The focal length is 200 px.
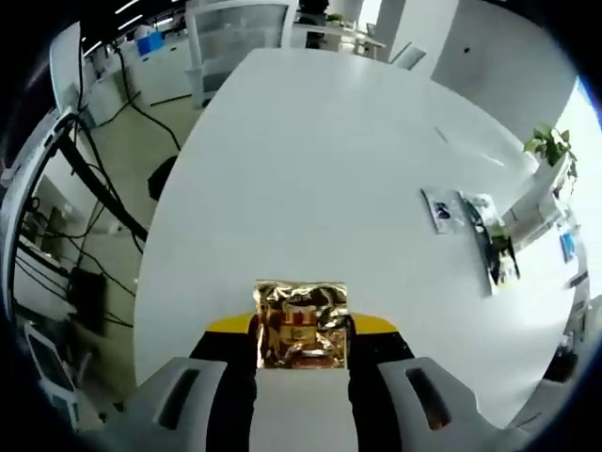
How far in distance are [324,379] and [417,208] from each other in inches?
7.47

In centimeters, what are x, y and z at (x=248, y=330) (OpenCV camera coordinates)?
(-2.8, 5.2, 8.7)

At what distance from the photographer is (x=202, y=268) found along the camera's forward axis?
0.144 m

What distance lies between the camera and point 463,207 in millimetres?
206

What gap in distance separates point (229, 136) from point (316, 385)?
27.6 centimetres

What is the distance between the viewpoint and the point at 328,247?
16.5 cm

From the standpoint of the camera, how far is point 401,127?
0.912 ft

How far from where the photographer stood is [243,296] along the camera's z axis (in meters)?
0.139

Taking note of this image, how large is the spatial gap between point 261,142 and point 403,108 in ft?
1.029

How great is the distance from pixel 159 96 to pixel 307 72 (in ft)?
7.570

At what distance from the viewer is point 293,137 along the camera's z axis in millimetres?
229

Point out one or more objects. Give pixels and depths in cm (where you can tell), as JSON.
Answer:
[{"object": "potted plant", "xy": [550, 146]}, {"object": "white tabletop", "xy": [320, 160], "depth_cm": 21.2}, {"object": "small gold foil packet", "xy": [303, 324], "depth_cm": 10.8}]

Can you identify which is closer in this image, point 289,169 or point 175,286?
point 175,286

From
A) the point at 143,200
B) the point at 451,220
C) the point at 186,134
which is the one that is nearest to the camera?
the point at 451,220

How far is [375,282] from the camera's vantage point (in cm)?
15.4

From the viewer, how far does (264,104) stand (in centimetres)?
26.6

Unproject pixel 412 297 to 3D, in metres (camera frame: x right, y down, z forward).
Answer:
(0.094, 0.062, 0.149)

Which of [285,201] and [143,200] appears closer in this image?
[285,201]
